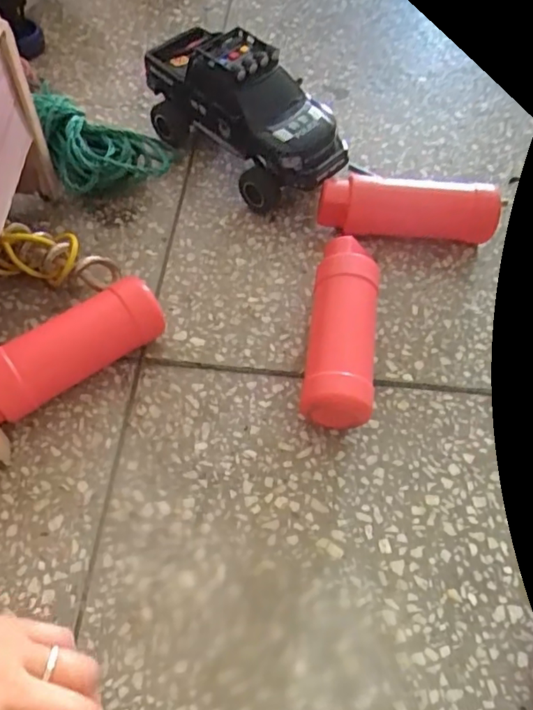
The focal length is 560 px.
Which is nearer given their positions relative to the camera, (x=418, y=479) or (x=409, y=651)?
(x=409, y=651)

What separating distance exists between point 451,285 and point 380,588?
0.914 ft

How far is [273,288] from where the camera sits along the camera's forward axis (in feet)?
1.67

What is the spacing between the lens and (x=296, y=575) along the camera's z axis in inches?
15.30

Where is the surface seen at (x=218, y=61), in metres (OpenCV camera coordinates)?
(-0.044, -0.268, 0.509)

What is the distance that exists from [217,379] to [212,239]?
0.497ft

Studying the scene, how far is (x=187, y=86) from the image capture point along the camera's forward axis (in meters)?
0.53

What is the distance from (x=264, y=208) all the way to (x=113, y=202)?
0.15 metres

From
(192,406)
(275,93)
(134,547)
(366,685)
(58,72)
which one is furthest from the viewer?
(58,72)

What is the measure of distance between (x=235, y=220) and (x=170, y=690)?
0.39 m

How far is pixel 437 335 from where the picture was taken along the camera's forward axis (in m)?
0.49

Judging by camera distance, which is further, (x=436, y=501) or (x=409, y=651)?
(x=436, y=501)

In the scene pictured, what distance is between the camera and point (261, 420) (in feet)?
1.45

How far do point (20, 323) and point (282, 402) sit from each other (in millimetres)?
232

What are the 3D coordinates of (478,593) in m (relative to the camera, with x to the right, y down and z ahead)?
(0.146, 0.165, 0.385)

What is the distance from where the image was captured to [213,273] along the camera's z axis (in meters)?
0.51

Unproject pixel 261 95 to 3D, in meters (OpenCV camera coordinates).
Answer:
(-0.004, -0.233, 0.501)

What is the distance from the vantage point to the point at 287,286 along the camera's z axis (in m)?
0.51

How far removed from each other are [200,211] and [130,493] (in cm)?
28.2

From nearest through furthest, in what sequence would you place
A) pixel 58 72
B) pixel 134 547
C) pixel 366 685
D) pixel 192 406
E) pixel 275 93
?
1. pixel 366 685
2. pixel 134 547
3. pixel 192 406
4. pixel 275 93
5. pixel 58 72

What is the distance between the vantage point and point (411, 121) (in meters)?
0.63

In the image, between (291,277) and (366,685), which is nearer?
(366,685)

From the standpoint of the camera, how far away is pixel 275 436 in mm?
437
